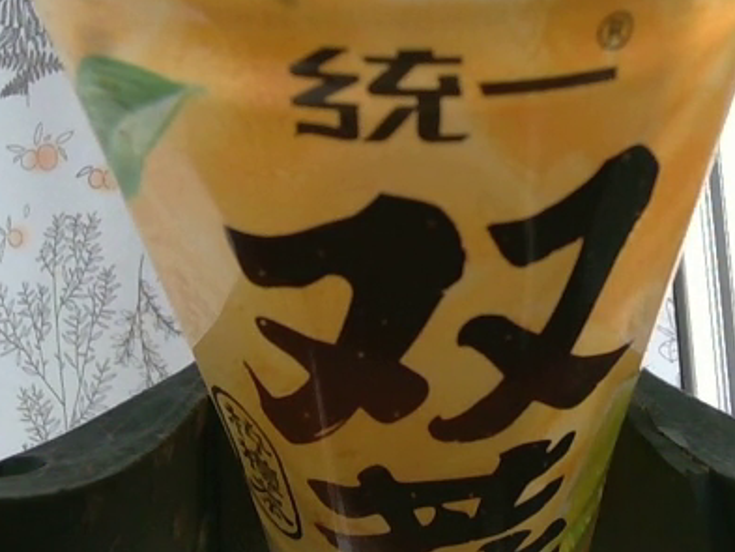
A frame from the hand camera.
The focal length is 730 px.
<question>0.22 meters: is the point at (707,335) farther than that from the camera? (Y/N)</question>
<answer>Y</answer>
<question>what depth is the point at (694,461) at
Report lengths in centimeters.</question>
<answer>The point at (694,461) sits about 7.7 centimeters away.</answer>
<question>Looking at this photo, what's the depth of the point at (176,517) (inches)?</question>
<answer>3.4 inches.</answer>
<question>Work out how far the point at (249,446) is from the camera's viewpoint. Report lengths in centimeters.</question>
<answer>About 8.6 centimeters from the camera.</answer>
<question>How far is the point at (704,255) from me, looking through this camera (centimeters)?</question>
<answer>The depth is 29.8 centimeters.</answer>
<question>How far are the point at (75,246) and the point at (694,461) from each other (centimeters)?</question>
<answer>Roughly 33.8 centimeters.</answer>
